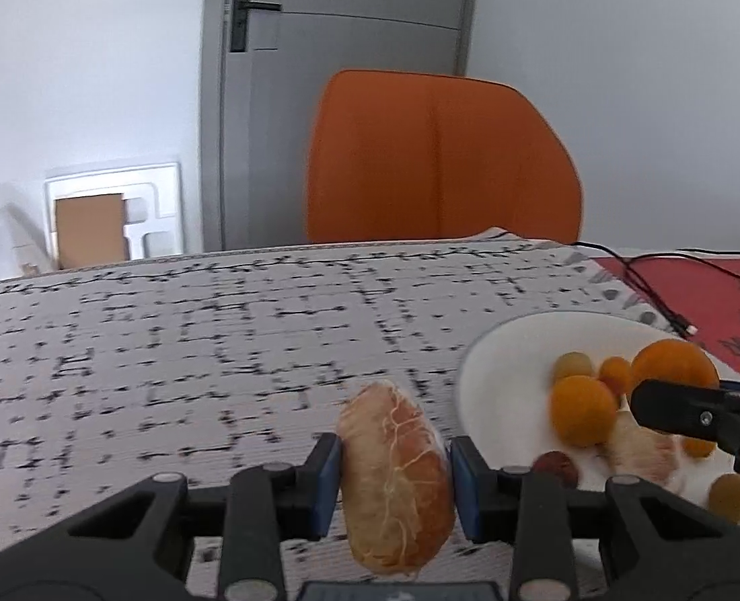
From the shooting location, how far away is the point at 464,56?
1.606 metres

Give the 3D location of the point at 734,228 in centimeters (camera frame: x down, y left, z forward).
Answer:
(-14.8, -68.2, 75.5)

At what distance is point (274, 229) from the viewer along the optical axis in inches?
67.09

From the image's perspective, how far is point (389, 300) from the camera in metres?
0.375

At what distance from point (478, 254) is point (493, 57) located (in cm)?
126.7

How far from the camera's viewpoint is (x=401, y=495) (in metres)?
0.118

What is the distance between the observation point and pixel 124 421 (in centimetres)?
24.2

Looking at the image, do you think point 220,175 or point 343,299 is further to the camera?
point 220,175

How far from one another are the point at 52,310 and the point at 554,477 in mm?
377

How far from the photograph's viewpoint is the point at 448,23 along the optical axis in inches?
60.46

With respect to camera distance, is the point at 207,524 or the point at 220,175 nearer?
the point at 207,524

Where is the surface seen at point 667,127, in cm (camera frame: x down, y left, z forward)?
(-37.7, -61.9, 87.6)

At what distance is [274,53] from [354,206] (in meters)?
1.058

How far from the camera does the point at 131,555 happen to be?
0.205 feet

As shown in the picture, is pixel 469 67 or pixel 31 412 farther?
pixel 469 67

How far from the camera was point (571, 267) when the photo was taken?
1.532 ft

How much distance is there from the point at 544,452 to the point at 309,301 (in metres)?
0.207
